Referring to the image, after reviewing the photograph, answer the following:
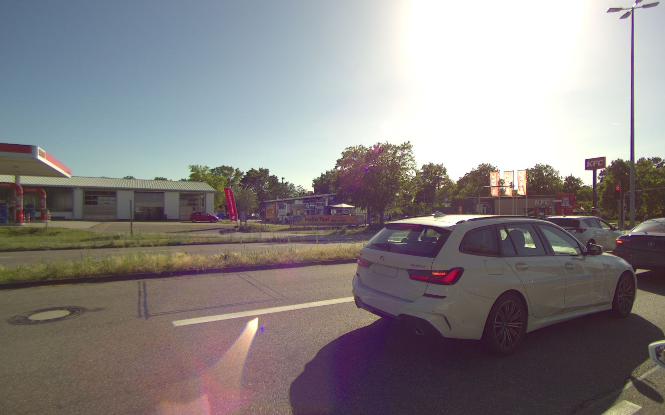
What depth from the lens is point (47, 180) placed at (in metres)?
45.7

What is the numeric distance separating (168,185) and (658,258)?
2163 inches

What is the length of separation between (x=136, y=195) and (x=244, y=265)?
49.5m

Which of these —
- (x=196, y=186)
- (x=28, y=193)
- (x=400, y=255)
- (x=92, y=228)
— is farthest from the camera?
(x=196, y=186)

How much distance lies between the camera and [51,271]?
679 cm

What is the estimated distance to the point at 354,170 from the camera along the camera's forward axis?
3177cm

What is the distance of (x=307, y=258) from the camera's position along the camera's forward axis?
9524 mm

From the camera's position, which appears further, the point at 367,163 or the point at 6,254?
the point at 367,163

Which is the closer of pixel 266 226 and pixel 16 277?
pixel 16 277

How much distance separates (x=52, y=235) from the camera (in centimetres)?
2003

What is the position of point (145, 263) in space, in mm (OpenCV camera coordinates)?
(-4283, 1165, 7704)

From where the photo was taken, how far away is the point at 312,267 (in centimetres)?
874

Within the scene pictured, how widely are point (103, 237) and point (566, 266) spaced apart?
936 inches

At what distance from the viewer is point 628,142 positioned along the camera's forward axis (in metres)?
21.8

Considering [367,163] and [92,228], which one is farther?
[367,163]

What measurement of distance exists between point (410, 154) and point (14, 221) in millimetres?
34236

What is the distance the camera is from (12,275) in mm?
6491

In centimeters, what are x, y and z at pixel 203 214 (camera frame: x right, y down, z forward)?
(-1883, 58, 4869)

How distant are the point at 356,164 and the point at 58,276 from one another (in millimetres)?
25469

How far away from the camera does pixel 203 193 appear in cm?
5466

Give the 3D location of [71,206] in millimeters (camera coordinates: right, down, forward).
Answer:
(-35398, -499, 45763)

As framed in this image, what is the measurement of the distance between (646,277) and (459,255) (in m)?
7.52

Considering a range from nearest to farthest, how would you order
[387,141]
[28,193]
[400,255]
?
[400,255], [387,141], [28,193]
